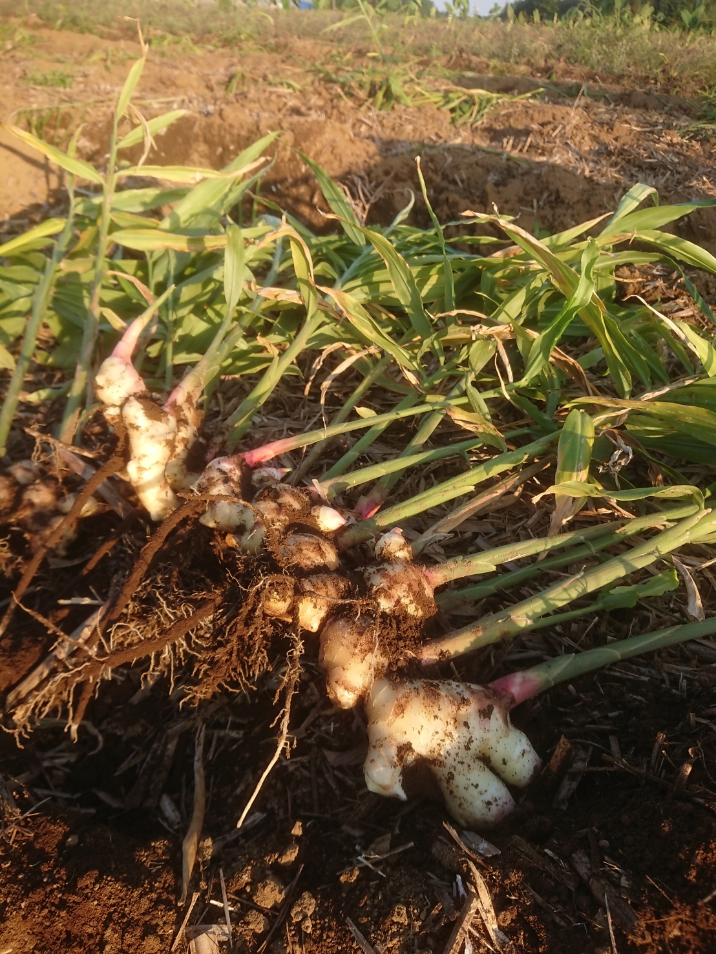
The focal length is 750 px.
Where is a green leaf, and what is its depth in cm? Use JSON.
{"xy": [626, 495], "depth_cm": 54.1}
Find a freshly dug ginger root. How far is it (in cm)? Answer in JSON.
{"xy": [448, 746], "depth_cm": 48.8}
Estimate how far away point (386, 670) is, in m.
0.50
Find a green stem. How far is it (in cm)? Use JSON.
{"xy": [94, 305], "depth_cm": 66.9}
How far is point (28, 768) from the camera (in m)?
0.52
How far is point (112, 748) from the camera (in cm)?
54.0
